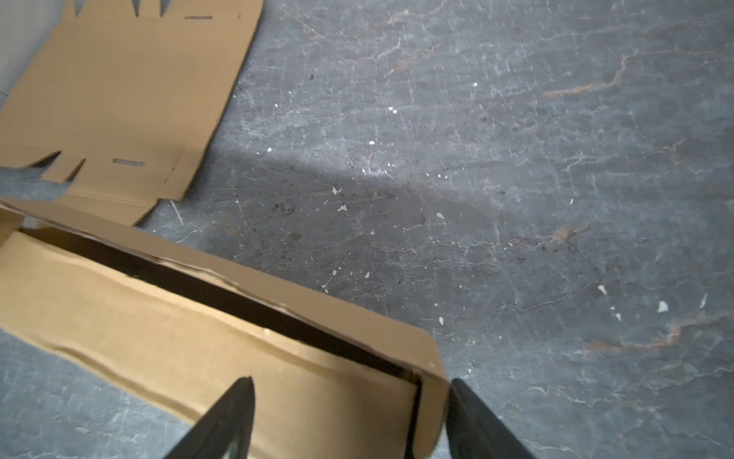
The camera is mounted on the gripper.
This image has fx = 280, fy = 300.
[request] Is distance camera to the spot at <366, 164> smaller than 6 in?
[reply] No
[request] From this vantage point, how far off is the spot at <193, 14> (inches)?
[reply] 18.6 in
[request] What distance is the spot at <244, 394> from the camera at (inches)?
[reply] 3.2 in
[request] From this vantage point, how far off is the spot at <62, 135> (inches)?
[reply] 16.3 in
[request] What's the camera's distance to the spot at <187, 49> (inches)?
[reply] 17.4 in
[request] What distance is there between the spot at <187, 49> and the spot at <353, 453> (inches)?
[reply] 22.6 in
[request] Depth order question: does the spot at <353, 453> come after the spot at <602, 33> going away from the camera?
[reply] No
[request] How long would a straight line from the spot at <366, 164> to the spot at <602, 33> be (inches)?
[reply] 13.3 in
